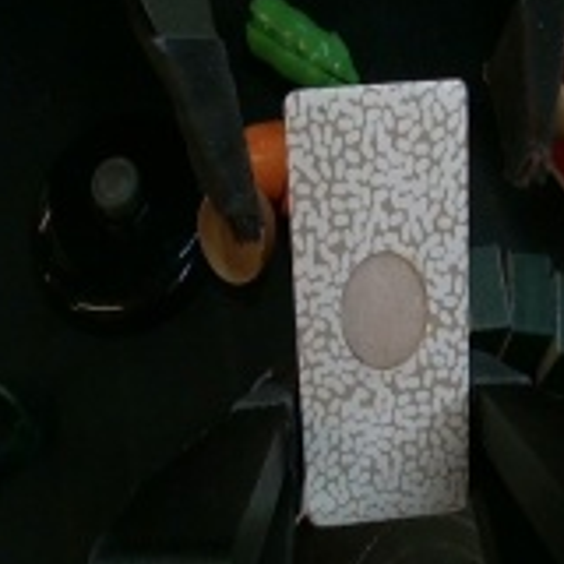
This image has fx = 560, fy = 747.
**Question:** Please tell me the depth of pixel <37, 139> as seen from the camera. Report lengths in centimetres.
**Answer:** around 41.1 centimetres

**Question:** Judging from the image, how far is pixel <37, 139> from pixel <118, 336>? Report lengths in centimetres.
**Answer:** around 14.0 centimetres

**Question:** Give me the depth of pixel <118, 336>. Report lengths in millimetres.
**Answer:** around 344 millimetres

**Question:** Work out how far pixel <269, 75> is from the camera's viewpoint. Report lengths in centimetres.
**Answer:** around 41.1 centimetres

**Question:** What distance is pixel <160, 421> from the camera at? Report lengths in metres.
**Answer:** around 0.321 metres

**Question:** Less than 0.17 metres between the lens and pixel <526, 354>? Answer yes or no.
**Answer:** no

